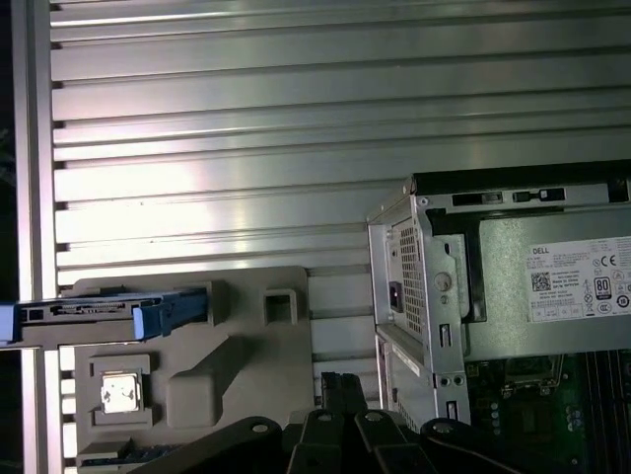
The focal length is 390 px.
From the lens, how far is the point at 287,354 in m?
0.359

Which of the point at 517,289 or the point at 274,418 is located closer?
the point at 517,289

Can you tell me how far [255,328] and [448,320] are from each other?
0.208 m

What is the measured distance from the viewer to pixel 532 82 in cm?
38.2

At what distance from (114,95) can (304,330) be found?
0.291 meters

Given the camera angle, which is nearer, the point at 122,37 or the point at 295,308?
the point at 295,308

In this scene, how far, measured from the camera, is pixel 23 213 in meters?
0.368

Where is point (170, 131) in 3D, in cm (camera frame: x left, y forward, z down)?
(14.1, 37.5, -10.7)

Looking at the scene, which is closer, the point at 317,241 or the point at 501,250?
the point at 501,250

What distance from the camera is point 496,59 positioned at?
0.383 metres

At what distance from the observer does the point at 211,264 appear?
36.8cm

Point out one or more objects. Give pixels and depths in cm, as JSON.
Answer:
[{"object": "holder", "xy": [245, 346], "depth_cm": 35.9}, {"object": "disk", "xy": [99, 314], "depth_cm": 21.2}]

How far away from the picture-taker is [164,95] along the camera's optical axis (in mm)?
377

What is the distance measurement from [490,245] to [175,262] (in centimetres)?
27.7

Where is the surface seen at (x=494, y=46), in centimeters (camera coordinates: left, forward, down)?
(-17.8, 38.3, -19.4)

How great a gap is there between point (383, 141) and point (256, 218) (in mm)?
142

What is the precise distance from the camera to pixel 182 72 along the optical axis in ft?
1.244

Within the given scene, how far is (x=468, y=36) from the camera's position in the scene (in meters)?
0.384
